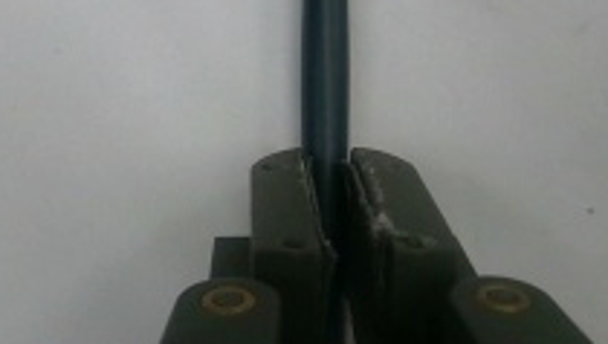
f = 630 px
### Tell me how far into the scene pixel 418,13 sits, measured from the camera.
11.5 cm

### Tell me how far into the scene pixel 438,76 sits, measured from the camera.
11.4 cm

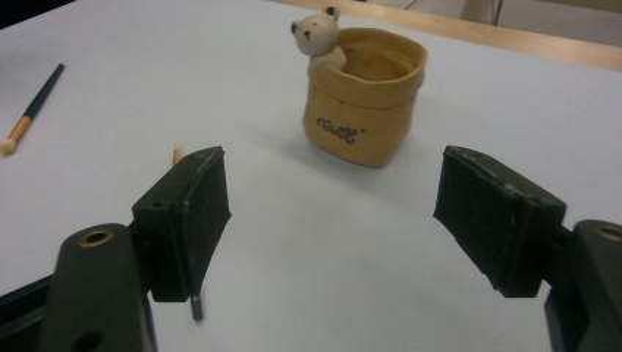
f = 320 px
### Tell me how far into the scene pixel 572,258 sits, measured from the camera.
6.5 cm

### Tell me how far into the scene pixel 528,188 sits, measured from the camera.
7.5 cm

